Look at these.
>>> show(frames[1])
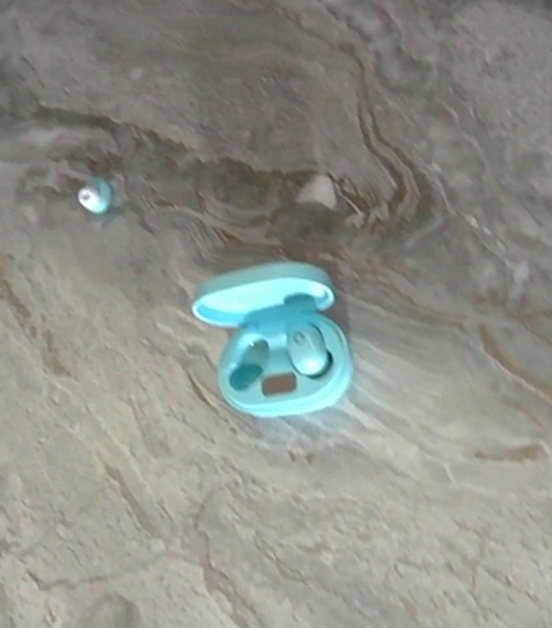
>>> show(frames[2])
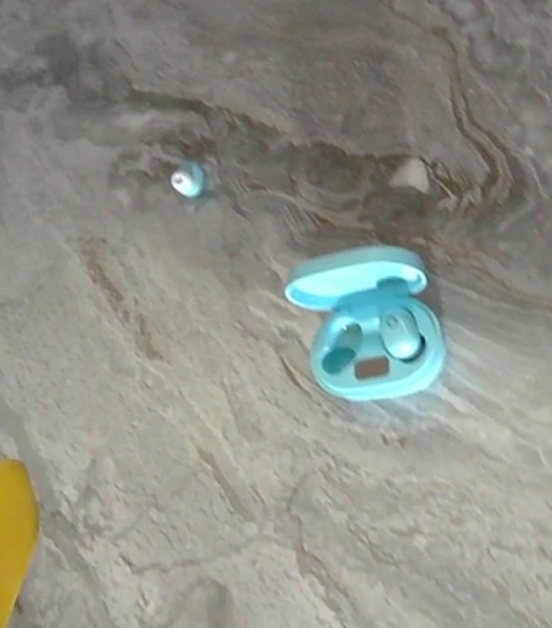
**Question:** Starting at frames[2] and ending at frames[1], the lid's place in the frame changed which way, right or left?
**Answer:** left

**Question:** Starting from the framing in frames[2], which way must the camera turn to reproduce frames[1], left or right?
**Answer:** right

